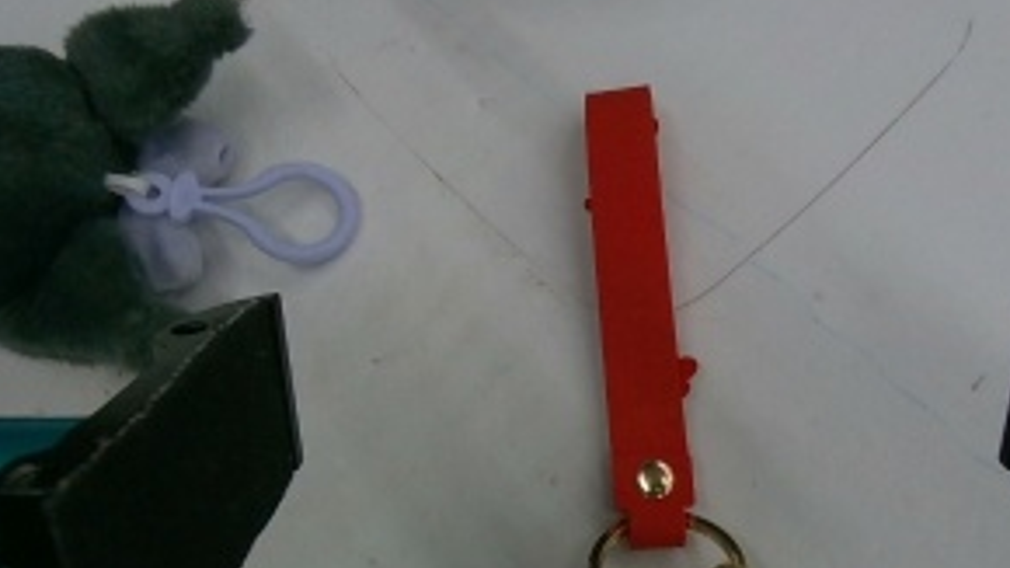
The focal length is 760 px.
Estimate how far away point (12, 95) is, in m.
0.157
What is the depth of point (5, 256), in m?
0.155
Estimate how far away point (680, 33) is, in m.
0.206
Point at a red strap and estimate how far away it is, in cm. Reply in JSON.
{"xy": [646, 371], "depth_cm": 15.9}
